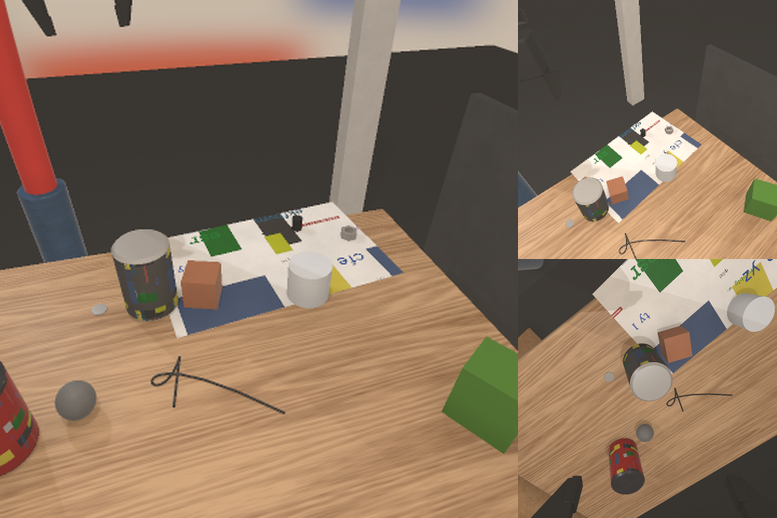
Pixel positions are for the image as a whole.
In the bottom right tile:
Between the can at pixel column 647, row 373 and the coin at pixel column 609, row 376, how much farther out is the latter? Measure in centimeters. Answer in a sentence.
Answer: The coin at pixel column 609, row 376 is farther from the camera than the can at pixel column 647, row 373 by 10.8 centimetres.
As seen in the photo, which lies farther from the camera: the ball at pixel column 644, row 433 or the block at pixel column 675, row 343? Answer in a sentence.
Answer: Ranking the ball at pixel column 644, row 433 and the block at pixel column 675, row 343 by depth, the farther comes out as the ball.
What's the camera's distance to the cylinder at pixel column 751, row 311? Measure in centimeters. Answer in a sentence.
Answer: From the lens, the cylinder at pixel column 751, row 311 is about 41.6 centimetres away.
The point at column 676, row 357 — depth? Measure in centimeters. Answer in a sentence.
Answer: The camera sees the point at column 676, row 357 at a depth of 43.7 centimetres.
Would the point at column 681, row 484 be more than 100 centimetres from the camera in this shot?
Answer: No.
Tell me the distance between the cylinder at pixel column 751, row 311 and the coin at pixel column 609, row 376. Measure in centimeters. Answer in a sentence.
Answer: The distance separating the cylinder at pixel column 751, row 311 and the coin at pixel column 609, row 376 is roughly 29.6 centimetres.
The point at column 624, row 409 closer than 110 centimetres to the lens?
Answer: Yes.
